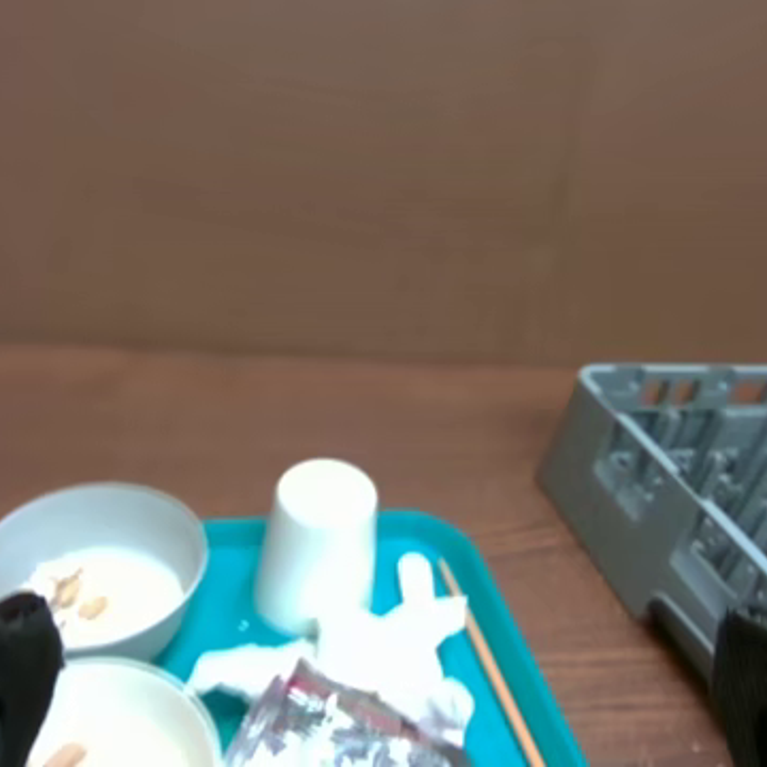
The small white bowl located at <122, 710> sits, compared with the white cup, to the left in the photo.
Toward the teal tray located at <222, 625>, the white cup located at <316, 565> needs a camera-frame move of 6 cm to the left, 4 cm down and 2 cm forward.
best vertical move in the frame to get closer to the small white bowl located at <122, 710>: down
